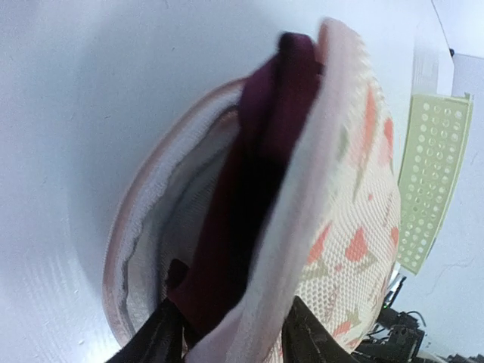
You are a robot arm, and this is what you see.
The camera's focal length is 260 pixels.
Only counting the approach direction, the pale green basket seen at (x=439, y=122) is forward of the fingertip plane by 200 mm.
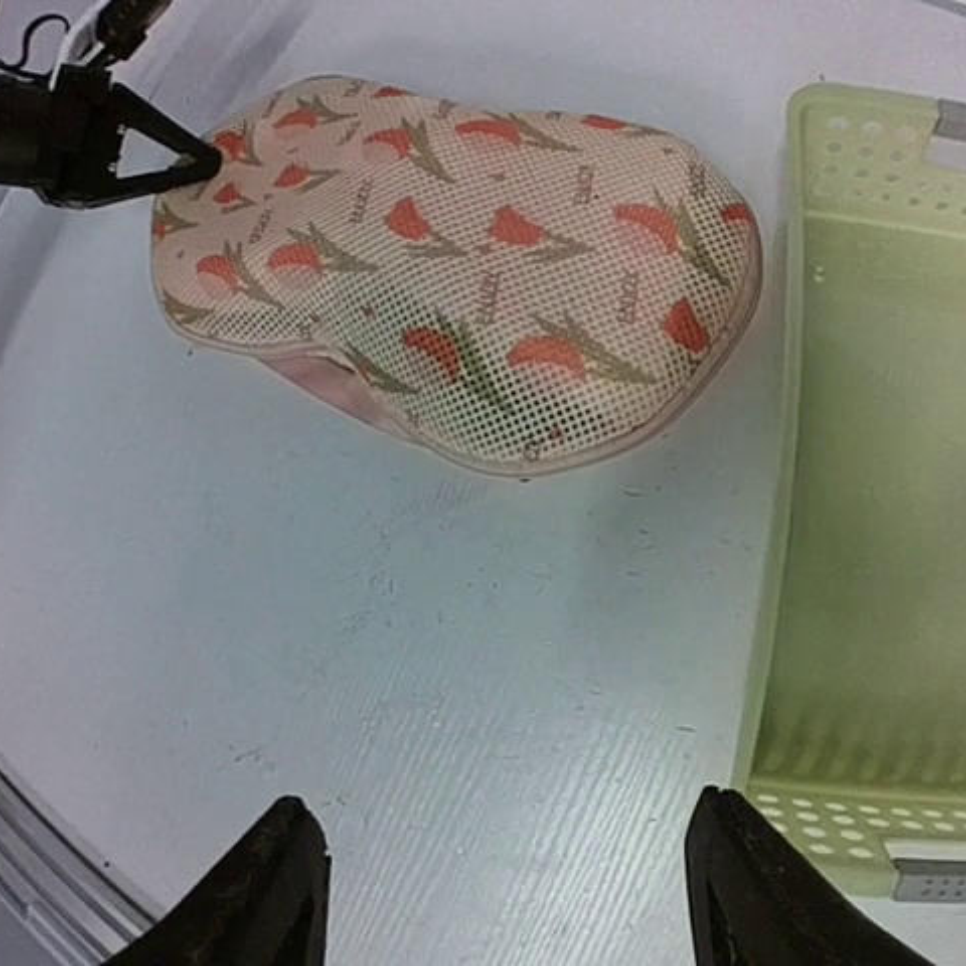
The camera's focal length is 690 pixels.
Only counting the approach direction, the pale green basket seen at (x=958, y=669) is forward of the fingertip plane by 126 mm.
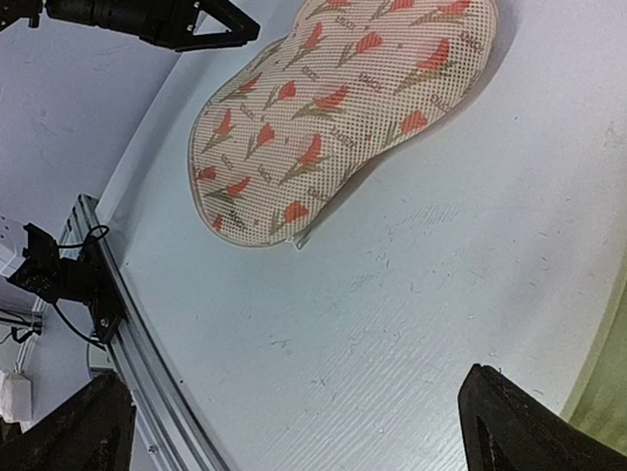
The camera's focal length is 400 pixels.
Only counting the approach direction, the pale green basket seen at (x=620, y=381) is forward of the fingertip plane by 43 mm.
